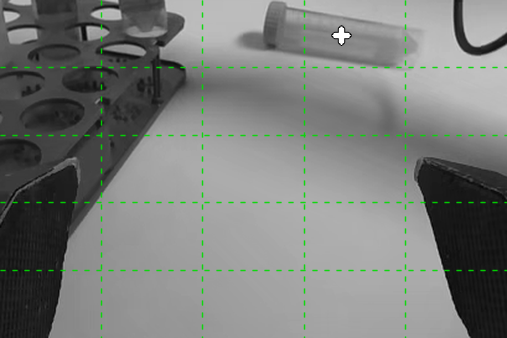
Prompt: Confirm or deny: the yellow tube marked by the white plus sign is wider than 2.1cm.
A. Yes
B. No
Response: A

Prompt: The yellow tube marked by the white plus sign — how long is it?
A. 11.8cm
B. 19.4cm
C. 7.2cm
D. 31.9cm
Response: A

